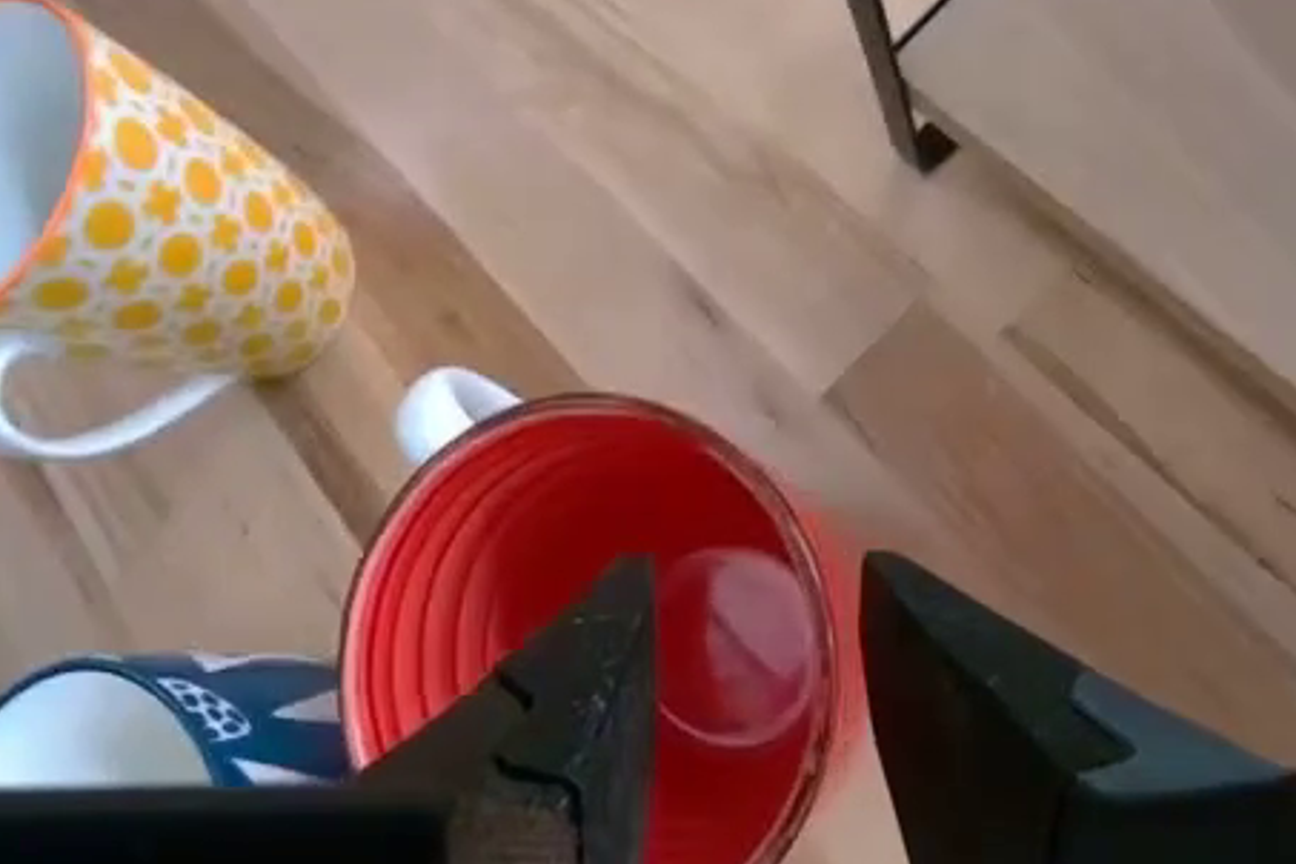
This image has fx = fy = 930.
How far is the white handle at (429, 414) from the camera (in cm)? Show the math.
True size ≈ 2.4 cm
Edges: (394, 436), (489, 377)
Size in pixels = √((489 − 394)² + (436 − 377)²) = 112 px
Distance = focal length × true size ÷ size in pixels = 930 × 2.4 ÷ 112 = 19.9 cm
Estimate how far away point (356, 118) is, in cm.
32.5
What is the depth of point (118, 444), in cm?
26.5
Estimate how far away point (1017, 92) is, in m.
0.201
